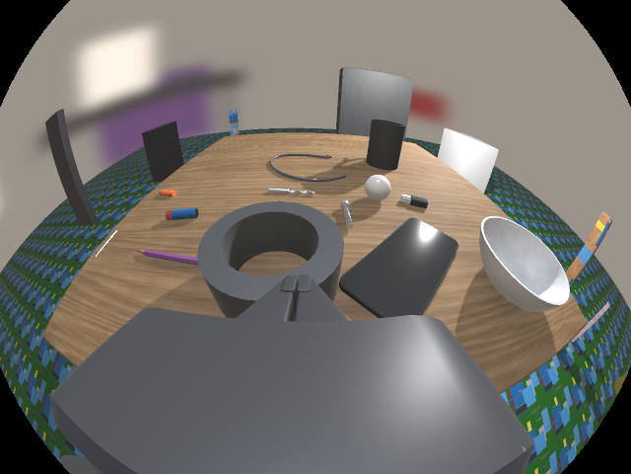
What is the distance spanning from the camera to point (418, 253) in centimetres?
21.0

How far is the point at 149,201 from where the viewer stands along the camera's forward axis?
0.988 feet

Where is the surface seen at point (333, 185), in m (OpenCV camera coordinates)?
(0.031, -0.087, 0.349)

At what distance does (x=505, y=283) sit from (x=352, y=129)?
2.073 meters

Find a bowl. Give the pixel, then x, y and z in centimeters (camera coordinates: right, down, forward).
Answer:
(523, 264), at (28.6, 3.7, 19.1)

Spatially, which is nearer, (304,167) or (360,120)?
(304,167)

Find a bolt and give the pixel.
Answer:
(345, 207)

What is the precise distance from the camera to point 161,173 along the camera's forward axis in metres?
1.897

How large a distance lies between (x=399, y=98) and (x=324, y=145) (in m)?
1.746

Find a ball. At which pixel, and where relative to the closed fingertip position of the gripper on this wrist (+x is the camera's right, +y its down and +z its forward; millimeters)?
(378, 188), offset (98, -99, 169)

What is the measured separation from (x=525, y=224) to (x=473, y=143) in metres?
1.135

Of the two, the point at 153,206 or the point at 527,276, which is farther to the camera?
the point at 153,206

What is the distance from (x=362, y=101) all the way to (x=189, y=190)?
194.5 cm

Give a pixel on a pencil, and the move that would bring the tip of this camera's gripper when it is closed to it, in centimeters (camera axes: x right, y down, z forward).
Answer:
(170, 257), offset (-14.8, -0.8, 7.6)

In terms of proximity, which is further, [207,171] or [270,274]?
[207,171]

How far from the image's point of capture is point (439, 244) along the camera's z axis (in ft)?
0.731

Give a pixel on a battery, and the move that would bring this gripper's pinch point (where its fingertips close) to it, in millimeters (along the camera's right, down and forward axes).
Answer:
(181, 213), offset (-174, -62, 134)

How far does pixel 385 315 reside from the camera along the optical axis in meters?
0.152

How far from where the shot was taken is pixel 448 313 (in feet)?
0.520

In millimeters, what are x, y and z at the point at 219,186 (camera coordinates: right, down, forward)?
(-169, -90, 341)

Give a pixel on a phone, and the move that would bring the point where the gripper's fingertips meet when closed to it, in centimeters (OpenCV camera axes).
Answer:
[401, 271], offset (9.2, 0.2, 7.3)

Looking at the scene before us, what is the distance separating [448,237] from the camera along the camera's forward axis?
23.4 centimetres

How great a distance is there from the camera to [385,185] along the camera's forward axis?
0.285 m
